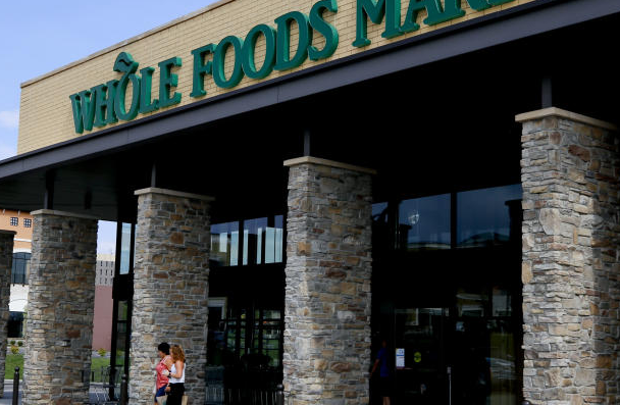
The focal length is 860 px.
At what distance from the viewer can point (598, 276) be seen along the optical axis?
11634mm

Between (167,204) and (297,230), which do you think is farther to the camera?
(167,204)

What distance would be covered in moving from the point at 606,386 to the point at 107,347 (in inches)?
2258

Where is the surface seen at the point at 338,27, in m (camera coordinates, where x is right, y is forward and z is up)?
(0.49, 15.11, 3.09)

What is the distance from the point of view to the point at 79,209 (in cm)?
2671

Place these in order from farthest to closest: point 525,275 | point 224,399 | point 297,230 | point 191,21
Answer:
point 224,399 → point 191,21 → point 297,230 → point 525,275

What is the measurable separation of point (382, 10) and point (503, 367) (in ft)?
23.4

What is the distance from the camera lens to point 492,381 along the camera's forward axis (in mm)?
16548

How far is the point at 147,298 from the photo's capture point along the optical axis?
705 inches

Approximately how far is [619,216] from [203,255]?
9.58m

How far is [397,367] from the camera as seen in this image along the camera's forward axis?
1826 cm

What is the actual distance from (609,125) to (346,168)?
196 inches

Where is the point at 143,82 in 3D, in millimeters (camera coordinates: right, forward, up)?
(-3711, 19070, 2678)

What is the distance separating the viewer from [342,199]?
1552 centimetres

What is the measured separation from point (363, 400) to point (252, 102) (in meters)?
5.59

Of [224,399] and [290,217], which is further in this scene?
[224,399]

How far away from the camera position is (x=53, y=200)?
2312 centimetres

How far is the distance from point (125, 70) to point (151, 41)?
100cm

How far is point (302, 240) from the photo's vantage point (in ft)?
48.4

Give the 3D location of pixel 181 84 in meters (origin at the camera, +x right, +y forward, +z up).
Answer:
(-2.77, 18.40, 2.54)

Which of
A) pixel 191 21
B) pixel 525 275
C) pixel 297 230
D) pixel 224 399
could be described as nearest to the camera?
pixel 525 275

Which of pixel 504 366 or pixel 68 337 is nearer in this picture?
pixel 504 366

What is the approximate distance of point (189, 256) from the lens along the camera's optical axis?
61.4 feet
